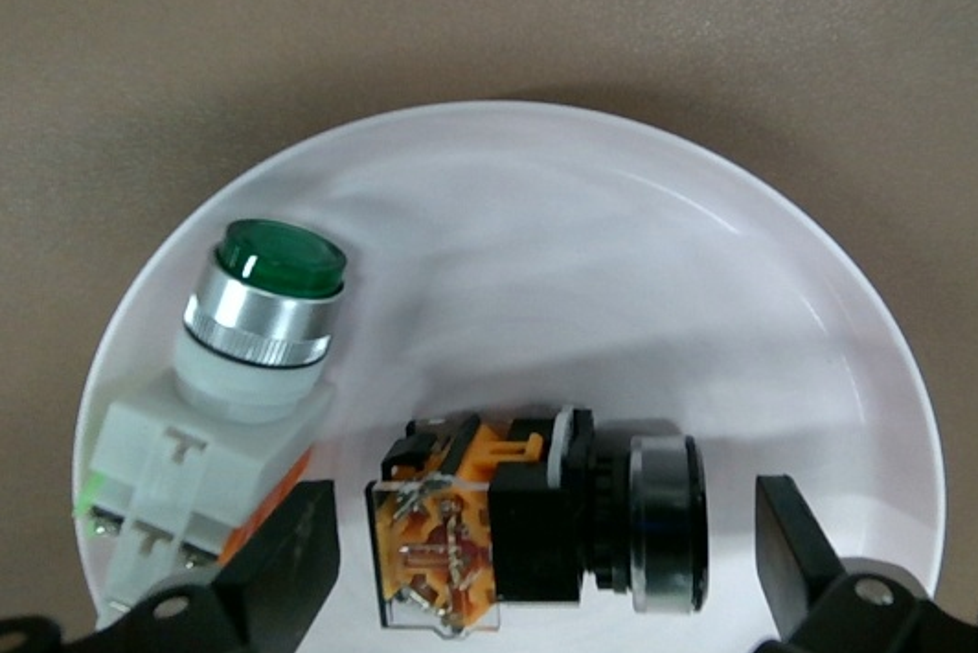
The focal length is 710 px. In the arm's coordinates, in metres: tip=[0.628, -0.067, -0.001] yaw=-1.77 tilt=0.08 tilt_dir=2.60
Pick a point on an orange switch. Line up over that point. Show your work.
Orange switch: at (532, 521)
Where the gripper would land: (545, 490)
Gap right in the picture ~ -0.001 m
Gap up in the picture ~ 0.008 m, ignoring height (the point only appears below the landing spot because of the viewpoint)
Picture right, in the arm's axes = (cos(yaw), sin(yaw)) = (cos(-1.77), sin(-1.77)) = (-0.198, -0.980)
Picture up, in the arm's axes = (-sin(yaw), cos(yaw)) = (0.980, -0.198)
Move = gap right * picture right + gap up * picture up = -0.001 * (-0.198, -0.980) + 0.008 * (0.980, -0.198) = (0.008, -0.001) m
Goal = tip + move = (0.628, -0.067) + (0.008, -0.001) = (0.636, -0.068) m
Length of the move = sqrt(0.008**2 + (-0.001)**2) = 0.008 m
Lined up already (within 0.02 m)? 0.008 < 0.02, so yes
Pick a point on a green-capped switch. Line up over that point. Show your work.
Green-capped switch: at (230, 365)
Where the gripper would land: (545, 490)
Gap right in the picture ~ -0.055 m
Gap up in the picture ~ 0.041 m
Picture right, in the arm's axes = (cos(yaw), sin(yaw)) = (cos(-1.77), sin(-1.77)) = (-0.198, -0.980)
Picture up, in the arm's axes = (-sin(yaw), cos(yaw)) = (0.980, -0.198)
Move = gap right * picture right + gap up * picture up = -0.055 * (-0.198, -0.980) + 0.041 * (0.980, -0.198) = (0.051, 0.046) m
Goal = tip + move = (0.628, -0.067) + (0.051, 0.046) = (0.679, -0.021) m
Length of the move = sqrt(0.051**2 + 0.046**2) = 0.069 m
Lined up already (within 0.02 m)? 0.069 >= 0.02, so no
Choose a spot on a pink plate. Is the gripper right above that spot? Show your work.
Pink plate: at (736, 265)
Where the gripper would land: (545, 490)
Gap right in the picture ~ 0.041 m
Gap up in the picture ~ 0.052 m
Picture right, in the arm's axes = (cos(yaw), sin(yaw)) = (cos(-1.77), sin(-1.77)) = (-0.198, -0.980)
Picture up, in the arm's axes = (-sin(yaw), cos(yaw)) = (0.980, -0.198)
Move = gap right * picture right + gap up * picture up = 0.041 * (-0.198, -0.980) + 0.052 * (0.980, -0.198) = (0.043, -0.050) m
Goal = tip + move = (0.628, -0.067) + (0.043, -0.050) = (0.671, -0.117) m
Length of the move = sqrt(0.043**2 + (-0.050)**2) = 0.066 m
Lined up (within 0.02 m)? 0.066 >= 0.02, so no
